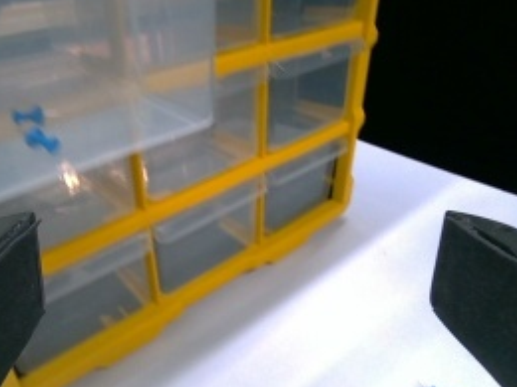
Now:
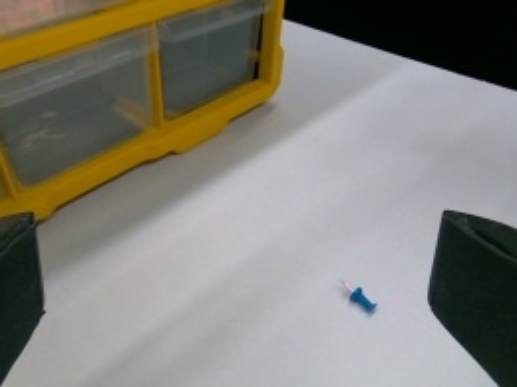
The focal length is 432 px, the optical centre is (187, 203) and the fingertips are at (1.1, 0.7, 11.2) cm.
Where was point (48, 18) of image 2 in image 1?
[199, 179]
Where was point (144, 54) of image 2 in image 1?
[255, 196]
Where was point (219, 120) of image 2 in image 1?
[303, 235]
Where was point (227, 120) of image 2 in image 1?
[308, 234]
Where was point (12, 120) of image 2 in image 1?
[167, 250]
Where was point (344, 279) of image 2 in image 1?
[420, 378]
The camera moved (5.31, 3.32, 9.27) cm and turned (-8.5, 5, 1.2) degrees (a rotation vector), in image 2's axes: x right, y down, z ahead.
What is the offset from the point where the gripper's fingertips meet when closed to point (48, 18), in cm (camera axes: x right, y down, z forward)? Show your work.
In image 1: (199, 179)
Lens distortion: small
Without the rotation = (199, 179) rotated by (8.5, -5, -1.2) degrees = (160, 114)
Shift in x = 160 - 48 = 112 px
Pixels from centre = 160 - 187 = -27 px
Depth = (focal length · move right - pixels from centre · move ahead) / shift = (432 · 5.31 - (-27) · 9.27) / 112 = (2293.92 - (-250.29)) / 112 = 2544.21 / 112 = 22.7 cm
Right of the camera = (x - centre x) · depth / focal length = (48 - 187) · 22.7 / 432 = -7.3 cm
Down from the camera = (y - centre y) · depth / focal length = (18 - 203) · 22.7 / 432 = -9.7 cm
Offset = (right, down, depth) - fingertips = (-7.3, -9.7, 22.7) - (1.1, 0.7, 11.2) = (-8.4, -10.4, 11.5) cm
If I closed now, would that point be between the fingertips? no
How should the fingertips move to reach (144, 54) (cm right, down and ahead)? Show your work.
In image 1: (255, 196)
Lens distortion: small
Without the rotation = (255, 196) rotated by (8.5, -5, -1.2) degrees = (217, 131)
Shift in y = 131 - 54 = 77 px
Pixels from centre = 131 - 203 = -72 px
Depth = (focal length · move down - pixels from centre · move ahead) / shift = (432 · 3.32 - (-72) · 9.27) / 77 = (1434.24 - (-667.44)) / 77 = 2101.68 / 77 = 27.3 cm
Right of the camera = (x - centre x) · depth / focal length = (144 - 187) · 27.3 / 432 = -2.7 cm
Down from the camera = (y - centre y) · depth / focal length = (54 - 203) · 27.3 / 432 = -9.4 cm
Offset = (right, down, depth) - fingertips = (-2.7, -9.4, 27.3) - (1.1, 0.7, 11.2) = (-3.8, -10.1, 16.1) cm
If I closed now, would that point be between the fingertips? no
